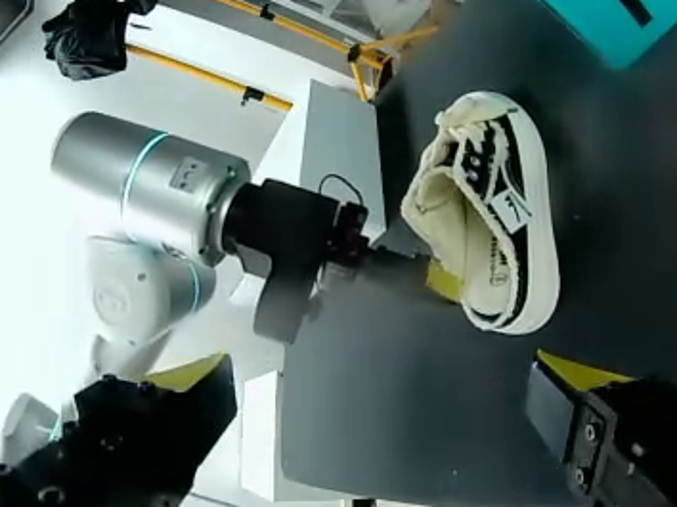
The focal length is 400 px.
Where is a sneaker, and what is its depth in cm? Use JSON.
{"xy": [479, 205], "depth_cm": 30.7}
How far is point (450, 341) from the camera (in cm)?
40.8
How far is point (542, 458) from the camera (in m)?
0.27
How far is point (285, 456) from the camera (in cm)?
67.9
